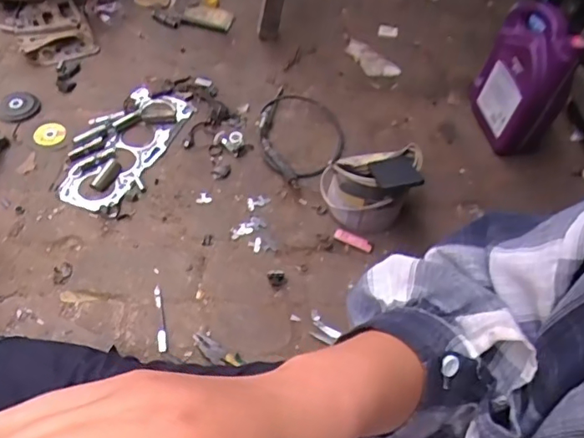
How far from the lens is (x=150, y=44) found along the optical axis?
1121 mm

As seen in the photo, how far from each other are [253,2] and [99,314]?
72.5cm

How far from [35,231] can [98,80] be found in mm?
374

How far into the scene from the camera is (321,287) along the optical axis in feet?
3.01

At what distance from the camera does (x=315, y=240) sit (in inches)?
38.01

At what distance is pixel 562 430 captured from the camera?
10.01 inches

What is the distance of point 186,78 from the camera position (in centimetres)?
105.2

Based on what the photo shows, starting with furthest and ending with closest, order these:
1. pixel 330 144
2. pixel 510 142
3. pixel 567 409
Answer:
pixel 510 142
pixel 330 144
pixel 567 409

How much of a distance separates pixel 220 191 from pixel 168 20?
445mm

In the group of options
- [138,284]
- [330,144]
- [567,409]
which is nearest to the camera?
[567,409]

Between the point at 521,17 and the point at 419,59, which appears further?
the point at 419,59

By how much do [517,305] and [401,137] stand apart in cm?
84.6

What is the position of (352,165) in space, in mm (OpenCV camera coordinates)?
(114, -99, 962)

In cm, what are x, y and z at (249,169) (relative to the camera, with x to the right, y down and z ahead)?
(-8.3, -9.7, 100.3)

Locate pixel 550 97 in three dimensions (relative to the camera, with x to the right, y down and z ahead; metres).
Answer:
(0.686, -0.323, 1.367)

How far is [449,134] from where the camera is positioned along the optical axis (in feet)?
3.79

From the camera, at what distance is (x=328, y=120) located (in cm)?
107.3

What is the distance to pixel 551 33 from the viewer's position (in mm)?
1041

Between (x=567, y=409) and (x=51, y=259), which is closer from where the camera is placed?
(x=567, y=409)

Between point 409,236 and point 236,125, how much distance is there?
1.350 feet

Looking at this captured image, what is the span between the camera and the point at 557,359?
0.913 feet

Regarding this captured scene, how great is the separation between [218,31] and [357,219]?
0.54 meters

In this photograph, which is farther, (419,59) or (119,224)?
(419,59)
